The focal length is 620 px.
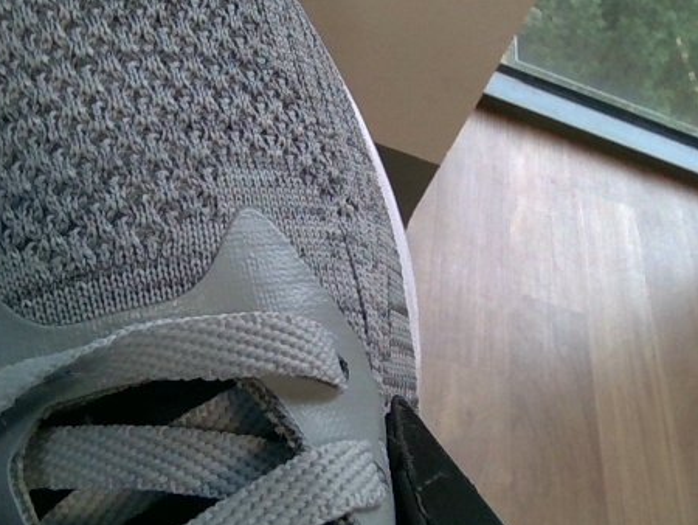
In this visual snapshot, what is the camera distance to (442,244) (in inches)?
33.13

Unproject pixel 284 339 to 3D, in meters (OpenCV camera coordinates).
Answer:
(-0.007, 0.009, 0.071)

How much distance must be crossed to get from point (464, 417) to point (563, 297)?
0.891 feet

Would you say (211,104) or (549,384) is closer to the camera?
(211,104)

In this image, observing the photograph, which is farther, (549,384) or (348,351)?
(549,384)

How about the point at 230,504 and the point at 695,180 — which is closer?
the point at 230,504

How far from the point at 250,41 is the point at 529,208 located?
35.74 inches

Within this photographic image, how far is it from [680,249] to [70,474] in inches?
43.75

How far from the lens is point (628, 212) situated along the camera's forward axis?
103.8 cm

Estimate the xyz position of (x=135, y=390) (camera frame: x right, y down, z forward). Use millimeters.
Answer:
(-26, 15, 73)

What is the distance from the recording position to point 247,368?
6.9 centimetres

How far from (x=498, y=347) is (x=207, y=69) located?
0.715 metres

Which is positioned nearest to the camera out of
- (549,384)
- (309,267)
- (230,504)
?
(230,504)

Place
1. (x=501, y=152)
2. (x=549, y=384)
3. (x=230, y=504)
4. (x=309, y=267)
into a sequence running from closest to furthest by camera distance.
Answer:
1. (x=230, y=504)
2. (x=309, y=267)
3. (x=549, y=384)
4. (x=501, y=152)

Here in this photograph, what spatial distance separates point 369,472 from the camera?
7.2 centimetres

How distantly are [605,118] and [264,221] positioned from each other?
122.0 cm

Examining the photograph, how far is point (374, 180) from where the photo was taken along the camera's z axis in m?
0.106

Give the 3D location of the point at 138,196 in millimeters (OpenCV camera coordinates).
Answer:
(-27, -8, 78)

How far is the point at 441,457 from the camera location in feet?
0.257

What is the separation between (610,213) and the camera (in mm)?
1019

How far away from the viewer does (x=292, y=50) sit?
3.91 inches

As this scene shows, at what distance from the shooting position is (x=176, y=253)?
7.7cm

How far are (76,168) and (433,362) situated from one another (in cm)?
66.3
